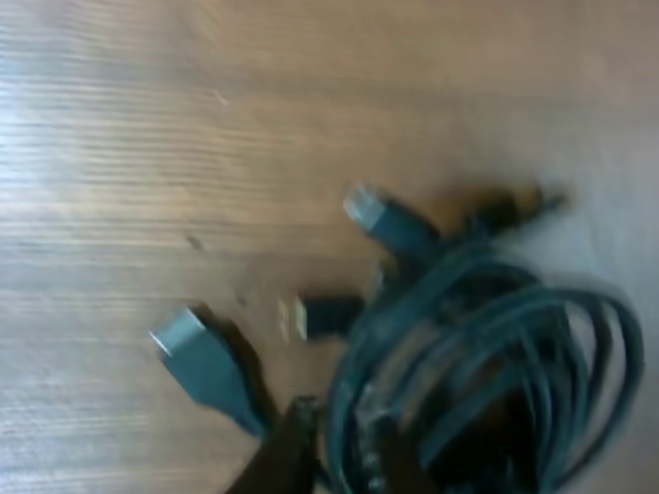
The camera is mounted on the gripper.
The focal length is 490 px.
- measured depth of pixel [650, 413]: 20.3 cm
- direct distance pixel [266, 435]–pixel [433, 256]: 8.6 cm
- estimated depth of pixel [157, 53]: 15.7 cm
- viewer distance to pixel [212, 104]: 16.1 cm
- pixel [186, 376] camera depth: 16.2 cm
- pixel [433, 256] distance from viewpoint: 16.9 cm
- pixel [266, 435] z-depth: 17.3 cm
